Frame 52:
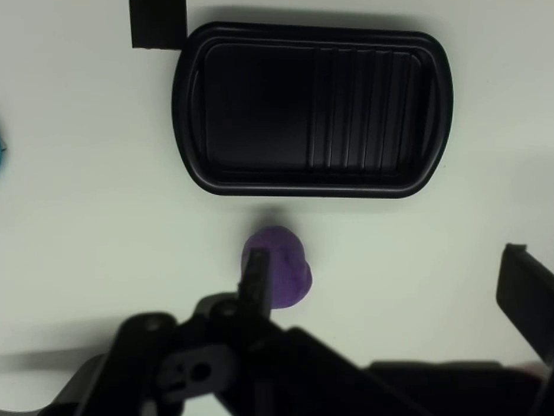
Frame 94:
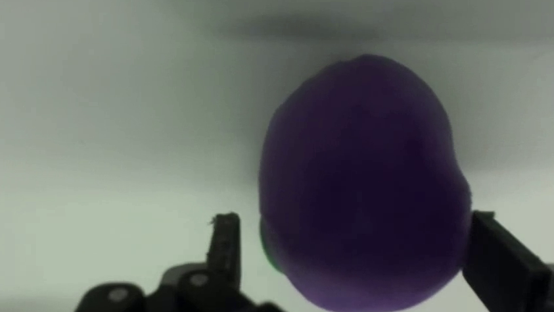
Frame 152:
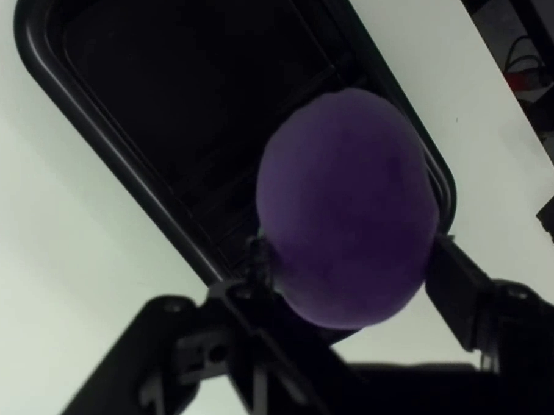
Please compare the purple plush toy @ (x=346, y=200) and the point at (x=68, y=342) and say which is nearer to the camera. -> The purple plush toy @ (x=346, y=200)
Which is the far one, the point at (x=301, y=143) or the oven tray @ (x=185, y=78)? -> The oven tray @ (x=185, y=78)
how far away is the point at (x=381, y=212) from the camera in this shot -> 15.0 centimeters
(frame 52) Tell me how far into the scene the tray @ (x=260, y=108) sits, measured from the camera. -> 41.3 centimeters
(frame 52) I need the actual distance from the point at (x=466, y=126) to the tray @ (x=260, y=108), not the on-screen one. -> 20.8 centimeters
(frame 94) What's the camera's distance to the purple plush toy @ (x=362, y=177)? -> 12.6 centimeters
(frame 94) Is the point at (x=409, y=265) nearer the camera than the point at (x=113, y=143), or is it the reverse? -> The point at (x=409, y=265)
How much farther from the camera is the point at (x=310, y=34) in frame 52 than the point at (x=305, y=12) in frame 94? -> 20.4 centimeters
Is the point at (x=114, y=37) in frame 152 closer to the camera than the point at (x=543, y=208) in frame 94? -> No
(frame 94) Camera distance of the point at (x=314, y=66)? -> 18.4 centimeters
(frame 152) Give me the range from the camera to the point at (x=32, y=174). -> 22.8 centimeters
